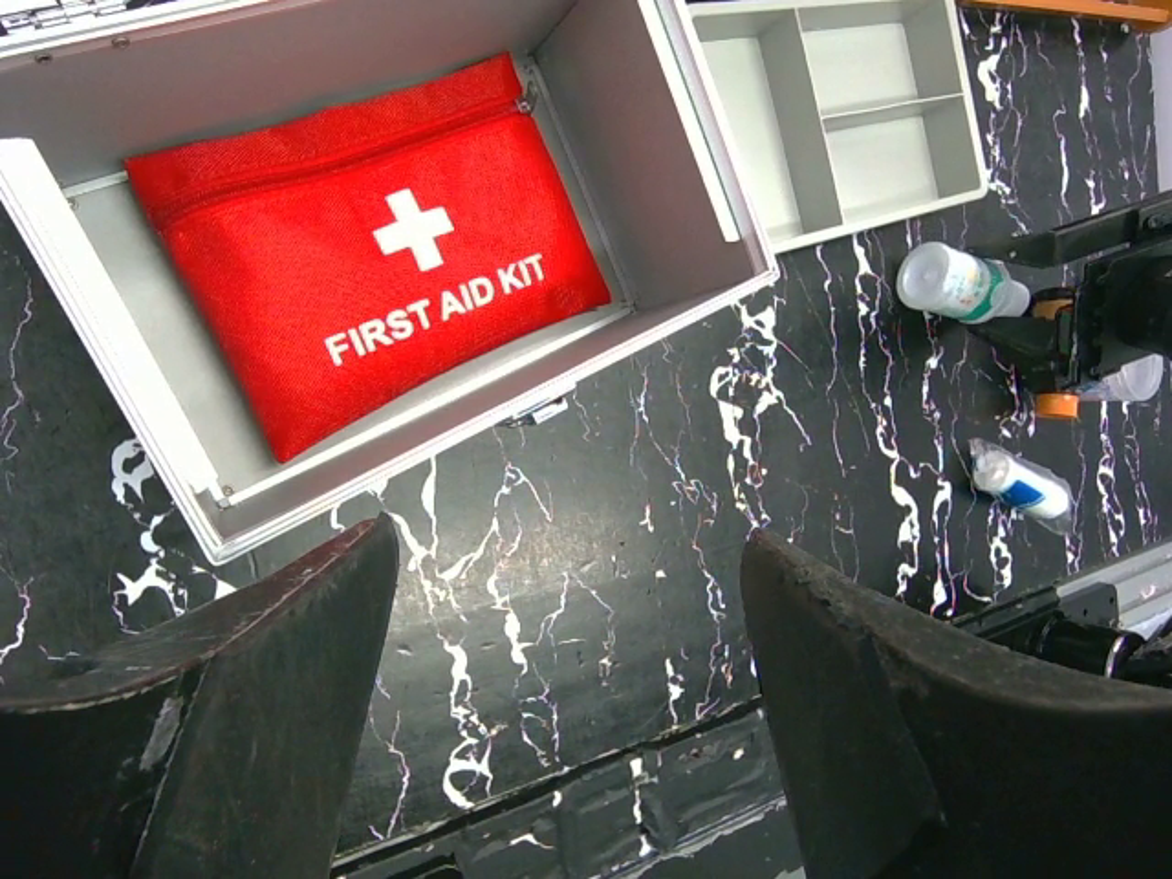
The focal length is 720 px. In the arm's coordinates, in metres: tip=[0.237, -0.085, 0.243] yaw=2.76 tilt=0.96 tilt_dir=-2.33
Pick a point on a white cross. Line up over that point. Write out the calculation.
White cross: pixel (416, 227)
Going straight down, the gripper lands at: (355, 480)
Offset right in the image ≈ 0.019 m
Offset up in the image ≈ 0.116 m
Image right, in the arm's axes = (cos(yaw), sin(yaw)) = (cos(2.76), sin(2.76)) = (-0.928, 0.372)
Image up, in the arm's axes = (-sin(yaw), cos(yaw)) = (-0.372, -0.928)
Move = offset right * image right + offset up * image up = 0.019 * (-0.928, 0.372) + 0.116 * (-0.372, -0.928) = (-0.061, -0.101) m
New position = tip + move = (0.237, -0.085) + (-0.061, -0.101) = (0.176, -0.186) m
Distance to move = sqrt((-0.061)^2 + (-0.101)^2) = 0.118 m
Lined up before moving (within 0.02 m)? 0.118 >= 0.02, so no
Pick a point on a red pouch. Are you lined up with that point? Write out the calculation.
Red pouch: pixel (363, 246)
Going straight down, the gripper lands at: (355, 480)
Offset right in the image ≈ -0.004 m
Offset up in the image ≈ 0.105 m
Image right, in the arm's axes = (cos(yaw), sin(yaw)) = (cos(2.76), sin(2.76)) = (-0.928, 0.372)
Image up, in the arm's axes = (-sin(yaw), cos(yaw)) = (-0.372, -0.928)
Move = offset right * image right + offset up * image up = -0.004 * (-0.928, 0.372) + 0.105 * (-0.372, -0.928) = (-0.035, -0.099) m
New position = tip + move = (0.237, -0.085) + (-0.035, -0.099) = (0.202, -0.184) m
Distance to move = sqrt((-0.035)^2 + (-0.099)^2) = 0.105 m
Lined up (within 0.02 m)? 0.105 >= 0.02, so no
